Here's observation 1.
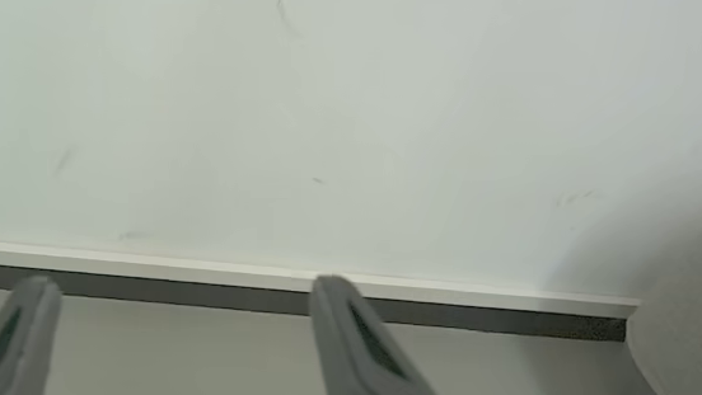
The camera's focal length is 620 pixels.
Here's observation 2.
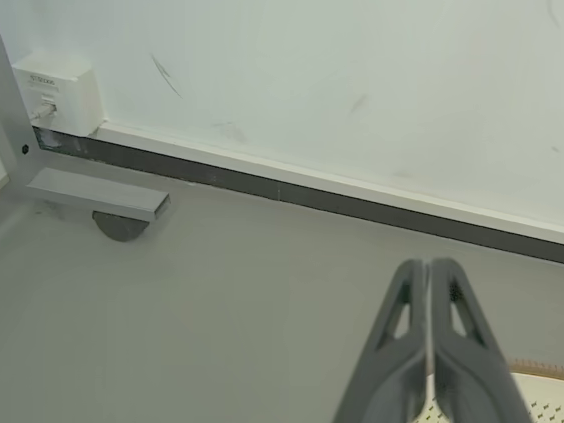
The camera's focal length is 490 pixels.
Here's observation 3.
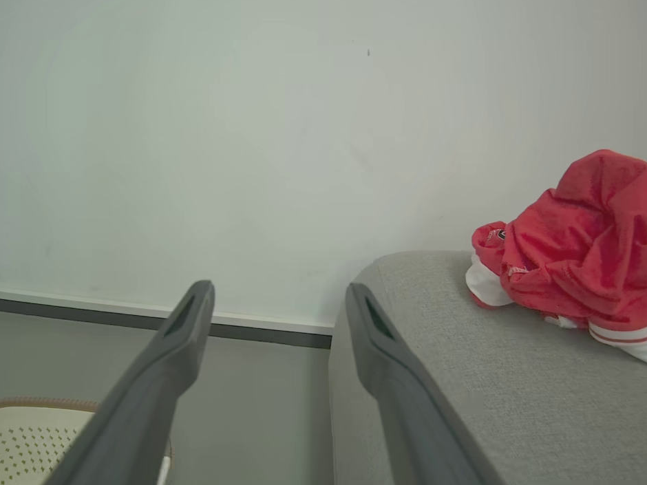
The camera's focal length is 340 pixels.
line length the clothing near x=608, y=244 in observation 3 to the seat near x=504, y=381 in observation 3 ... 5.4 in
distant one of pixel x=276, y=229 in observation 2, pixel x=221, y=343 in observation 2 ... pixel x=276, y=229 in observation 2
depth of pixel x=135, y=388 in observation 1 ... 24.7 in
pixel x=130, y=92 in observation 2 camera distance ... 30.3 in
